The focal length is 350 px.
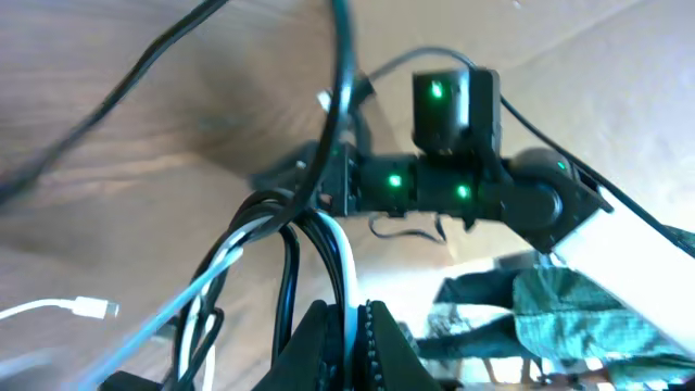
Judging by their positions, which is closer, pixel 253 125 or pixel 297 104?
pixel 253 125

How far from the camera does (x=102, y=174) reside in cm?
34.7

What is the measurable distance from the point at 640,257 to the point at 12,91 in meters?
0.520

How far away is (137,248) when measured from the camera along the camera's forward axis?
35.0 centimetres

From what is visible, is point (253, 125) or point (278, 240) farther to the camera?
point (253, 125)

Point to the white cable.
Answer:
(348, 270)

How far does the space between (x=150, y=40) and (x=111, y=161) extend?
17.8 cm

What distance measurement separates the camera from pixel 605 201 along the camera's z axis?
0.788 ft

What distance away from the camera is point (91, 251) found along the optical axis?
1.046ft

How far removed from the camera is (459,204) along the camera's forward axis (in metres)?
0.281

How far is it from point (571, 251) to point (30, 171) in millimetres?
442

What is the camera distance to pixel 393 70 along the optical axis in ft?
2.821

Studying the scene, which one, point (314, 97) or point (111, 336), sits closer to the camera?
point (111, 336)

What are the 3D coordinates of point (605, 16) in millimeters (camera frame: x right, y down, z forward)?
(470, -330, 643)

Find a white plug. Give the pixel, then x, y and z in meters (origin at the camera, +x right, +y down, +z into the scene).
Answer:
[97,310], at (-0.223, 0.101, 0.308)

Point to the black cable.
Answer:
[289,276]

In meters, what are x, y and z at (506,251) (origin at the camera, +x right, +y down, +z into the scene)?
(0.391, 0.138, 0.879)

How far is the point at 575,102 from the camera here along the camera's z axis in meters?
0.710

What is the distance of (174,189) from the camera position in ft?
1.315

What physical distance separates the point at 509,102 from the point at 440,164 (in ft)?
1.902
